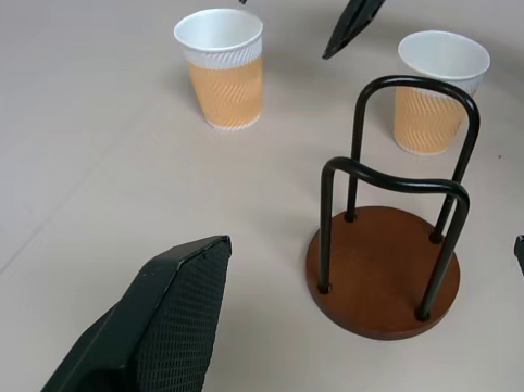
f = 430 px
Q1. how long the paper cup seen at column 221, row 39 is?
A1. about 10.2 centimetres

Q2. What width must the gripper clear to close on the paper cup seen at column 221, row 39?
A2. about 6.0 centimetres

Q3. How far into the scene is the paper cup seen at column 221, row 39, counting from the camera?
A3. about 36.7 centimetres

